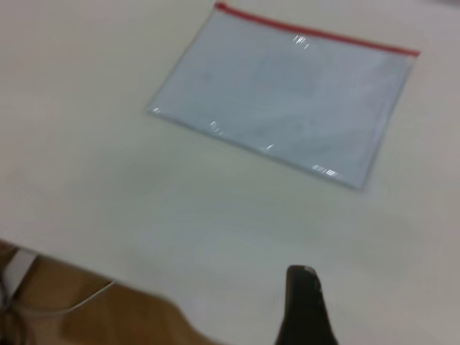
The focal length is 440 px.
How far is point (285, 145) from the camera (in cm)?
57.8
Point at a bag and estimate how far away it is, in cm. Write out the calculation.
Location: (287, 101)
Edge pixels: (189, 48), (387, 120)
Span in the image = √((387 − 189)² + (120 − 48)²) = 211 px
Real span ≈ 30.8 cm
Depth = focal length × real span ÷ span in the image = 440 × 30.8 ÷ 211 = 64.2 cm
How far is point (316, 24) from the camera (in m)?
0.683
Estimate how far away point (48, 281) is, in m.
1.307
